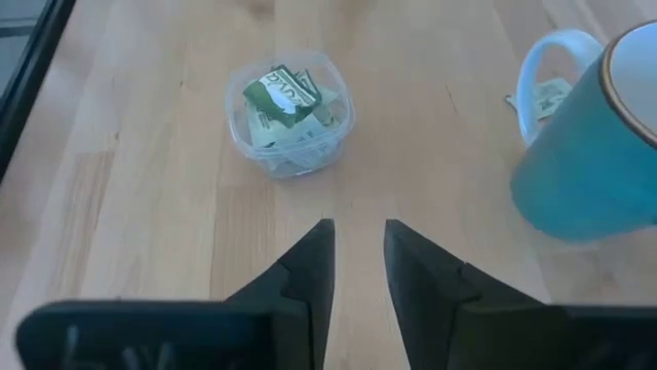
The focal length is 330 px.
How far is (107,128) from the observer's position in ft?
0.974

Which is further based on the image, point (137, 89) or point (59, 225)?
point (137, 89)

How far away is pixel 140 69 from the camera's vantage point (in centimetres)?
32.8

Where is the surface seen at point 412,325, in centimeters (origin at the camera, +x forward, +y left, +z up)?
(8.1, -2.1, -3.4)

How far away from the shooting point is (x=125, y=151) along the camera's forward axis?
0.286 m

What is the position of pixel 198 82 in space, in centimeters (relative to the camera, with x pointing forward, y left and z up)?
(31.8, 12.5, 9.8)

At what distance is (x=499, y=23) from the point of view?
0.340 meters

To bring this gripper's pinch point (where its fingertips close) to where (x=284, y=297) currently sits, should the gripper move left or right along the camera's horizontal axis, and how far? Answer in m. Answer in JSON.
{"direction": "left", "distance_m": 0.018}

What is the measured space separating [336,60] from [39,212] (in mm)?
286

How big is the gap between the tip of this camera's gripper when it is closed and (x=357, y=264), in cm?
13.4

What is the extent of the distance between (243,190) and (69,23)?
304 millimetres

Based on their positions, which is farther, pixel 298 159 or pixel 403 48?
pixel 403 48

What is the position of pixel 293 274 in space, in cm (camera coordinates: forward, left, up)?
(6.8, 0.7, -1.8)

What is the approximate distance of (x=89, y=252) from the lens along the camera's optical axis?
24.7 centimetres

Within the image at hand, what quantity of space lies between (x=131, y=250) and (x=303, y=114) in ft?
0.536

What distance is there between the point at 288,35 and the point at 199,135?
14.2 cm

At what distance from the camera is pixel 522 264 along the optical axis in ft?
0.765

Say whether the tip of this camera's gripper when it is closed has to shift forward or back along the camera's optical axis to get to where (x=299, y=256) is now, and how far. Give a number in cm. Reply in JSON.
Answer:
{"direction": "back", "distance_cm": 3.2}

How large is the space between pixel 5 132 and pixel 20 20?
161 mm

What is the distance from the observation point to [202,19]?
0.359m

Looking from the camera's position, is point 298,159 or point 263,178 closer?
point 298,159

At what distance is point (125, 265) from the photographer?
242 millimetres

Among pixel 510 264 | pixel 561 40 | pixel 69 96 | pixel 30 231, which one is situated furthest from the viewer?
pixel 69 96

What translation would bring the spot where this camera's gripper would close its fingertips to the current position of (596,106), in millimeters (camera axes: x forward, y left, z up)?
(52, -122, 57)

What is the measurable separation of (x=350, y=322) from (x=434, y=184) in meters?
0.123

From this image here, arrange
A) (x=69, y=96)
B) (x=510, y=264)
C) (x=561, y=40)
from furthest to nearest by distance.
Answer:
(x=69, y=96) > (x=510, y=264) > (x=561, y=40)

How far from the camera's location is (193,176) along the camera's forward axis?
10.74 inches
